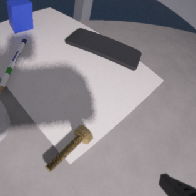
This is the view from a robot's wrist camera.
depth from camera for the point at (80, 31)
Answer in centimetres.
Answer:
35.4cm
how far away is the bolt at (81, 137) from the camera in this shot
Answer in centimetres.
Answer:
18.7cm
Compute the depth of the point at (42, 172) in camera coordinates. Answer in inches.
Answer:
6.6in
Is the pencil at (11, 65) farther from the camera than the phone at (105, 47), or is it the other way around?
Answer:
the phone
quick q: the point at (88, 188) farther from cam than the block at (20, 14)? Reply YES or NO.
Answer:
NO
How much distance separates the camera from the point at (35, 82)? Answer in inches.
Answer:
9.6in
